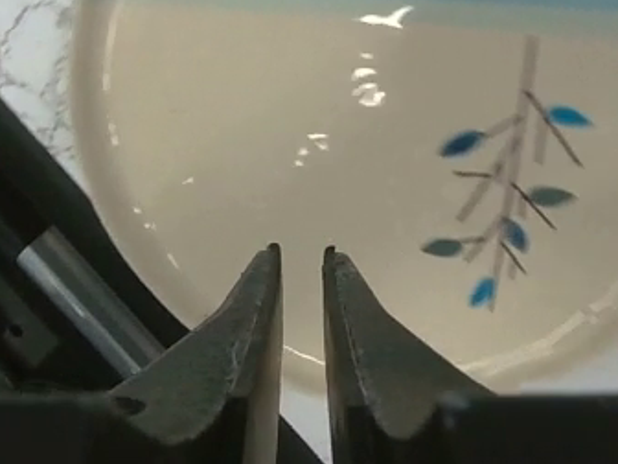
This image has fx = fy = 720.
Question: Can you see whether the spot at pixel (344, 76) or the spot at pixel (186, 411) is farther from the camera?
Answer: The spot at pixel (344, 76)

